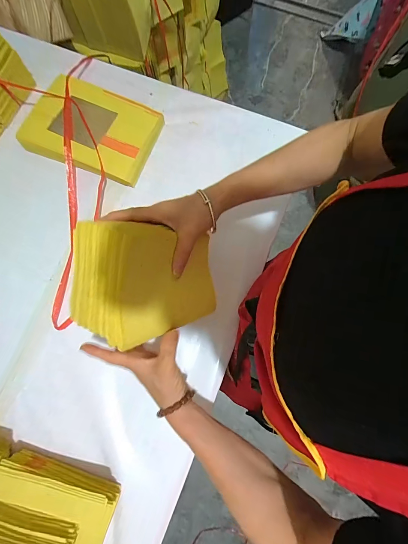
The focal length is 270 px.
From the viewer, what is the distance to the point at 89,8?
658 mm

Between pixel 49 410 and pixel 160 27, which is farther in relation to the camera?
pixel 160 27

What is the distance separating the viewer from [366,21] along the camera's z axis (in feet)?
5.027

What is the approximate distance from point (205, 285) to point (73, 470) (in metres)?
0.335

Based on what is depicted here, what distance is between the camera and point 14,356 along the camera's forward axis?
1.469 feet

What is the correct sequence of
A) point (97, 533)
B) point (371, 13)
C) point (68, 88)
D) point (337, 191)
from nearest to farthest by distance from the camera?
1. point (337, 191)
2. point (97, 533)
3. point (68, 88)
4. point (371, 13)

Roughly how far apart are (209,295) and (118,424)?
0.846ft

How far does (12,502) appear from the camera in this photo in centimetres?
34.6

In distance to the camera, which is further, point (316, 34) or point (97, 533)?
point (316, 34)

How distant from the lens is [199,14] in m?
1.017

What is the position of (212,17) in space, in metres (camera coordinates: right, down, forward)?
(0.037, -1.081, 1.144)

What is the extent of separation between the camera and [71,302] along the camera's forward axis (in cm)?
31.1

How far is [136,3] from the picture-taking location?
2.229 feet

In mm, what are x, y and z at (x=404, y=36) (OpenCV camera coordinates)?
(856, -1006, 1149)

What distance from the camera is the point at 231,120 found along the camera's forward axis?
1.838ft

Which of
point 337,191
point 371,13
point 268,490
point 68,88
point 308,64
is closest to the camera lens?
point 337,191

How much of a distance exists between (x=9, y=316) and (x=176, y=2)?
3.189 ft

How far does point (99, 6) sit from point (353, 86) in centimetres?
157.9

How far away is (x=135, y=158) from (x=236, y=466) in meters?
0.490

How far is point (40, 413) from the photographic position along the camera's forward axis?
0.418 meters

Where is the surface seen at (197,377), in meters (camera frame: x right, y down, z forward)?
(-0.011, 0.172, 0.441)

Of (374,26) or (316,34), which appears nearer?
(374,26)

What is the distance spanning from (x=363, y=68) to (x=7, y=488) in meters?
2.290
